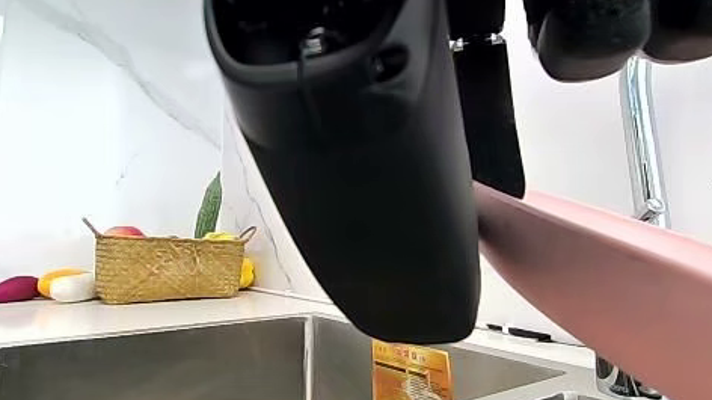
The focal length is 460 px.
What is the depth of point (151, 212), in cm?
104.2
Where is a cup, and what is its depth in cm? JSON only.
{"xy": [653, 293], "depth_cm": 7.4}
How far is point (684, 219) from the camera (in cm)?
34.6
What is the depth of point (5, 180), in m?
0.898
